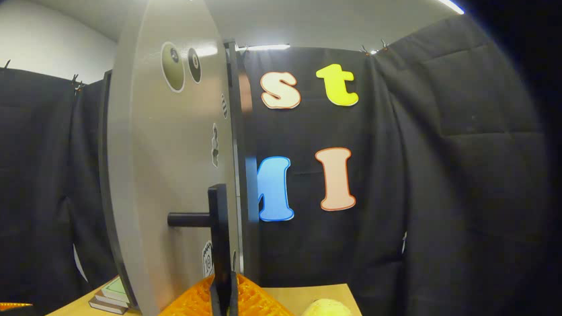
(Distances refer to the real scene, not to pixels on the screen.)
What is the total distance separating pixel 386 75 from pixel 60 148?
180.3 centimetres

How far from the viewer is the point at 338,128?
101.8 cm

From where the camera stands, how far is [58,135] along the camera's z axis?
2.276 ft

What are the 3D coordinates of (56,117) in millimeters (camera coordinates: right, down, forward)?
(-1208, -338, 700)

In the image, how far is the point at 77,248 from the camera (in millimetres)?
634

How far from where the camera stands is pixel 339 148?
39.26 inches

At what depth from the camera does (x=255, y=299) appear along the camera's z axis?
0.293ft

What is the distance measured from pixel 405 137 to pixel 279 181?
64.1cm

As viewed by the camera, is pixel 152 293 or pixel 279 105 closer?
pixel 152 293

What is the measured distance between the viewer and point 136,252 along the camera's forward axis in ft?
0.263

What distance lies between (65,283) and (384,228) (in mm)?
1727

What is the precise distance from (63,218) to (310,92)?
57.75 inches

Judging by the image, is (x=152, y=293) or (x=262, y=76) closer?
(x=152, y=293)

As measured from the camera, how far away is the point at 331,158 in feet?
3.231

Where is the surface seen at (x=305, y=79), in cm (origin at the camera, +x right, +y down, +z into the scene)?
(14.6, -46.1, 105.7)

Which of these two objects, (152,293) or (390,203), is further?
(390,203)

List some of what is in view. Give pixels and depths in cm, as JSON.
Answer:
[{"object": "door handle", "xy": [218, 229], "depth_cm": 10.5}]

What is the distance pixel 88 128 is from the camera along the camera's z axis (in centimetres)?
78.3
